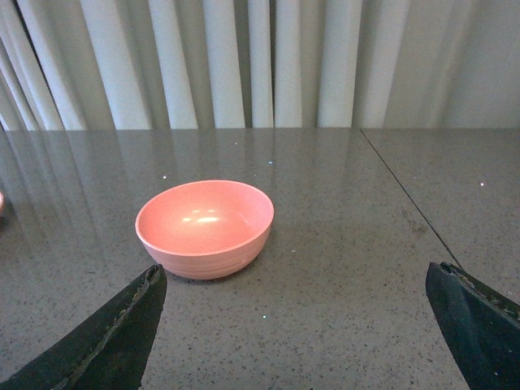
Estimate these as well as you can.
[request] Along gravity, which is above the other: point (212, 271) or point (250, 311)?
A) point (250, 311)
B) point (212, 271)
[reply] B
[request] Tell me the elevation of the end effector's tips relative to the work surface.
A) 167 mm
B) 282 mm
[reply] A
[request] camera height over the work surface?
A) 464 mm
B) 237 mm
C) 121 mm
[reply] B
